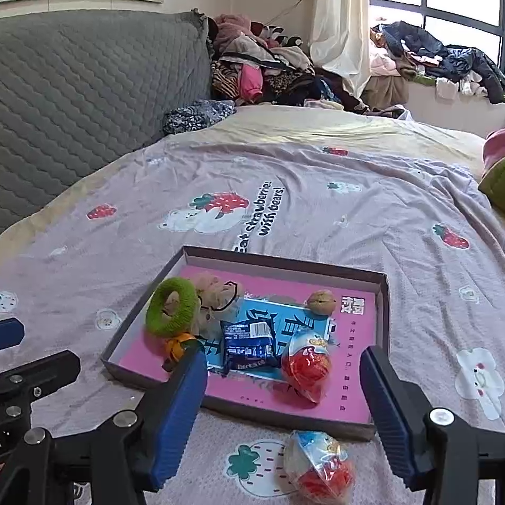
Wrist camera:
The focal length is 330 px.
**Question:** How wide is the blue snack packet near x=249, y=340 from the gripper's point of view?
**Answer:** Approximately 56 millimetres

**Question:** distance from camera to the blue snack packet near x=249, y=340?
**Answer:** Approximately 346 millimetres

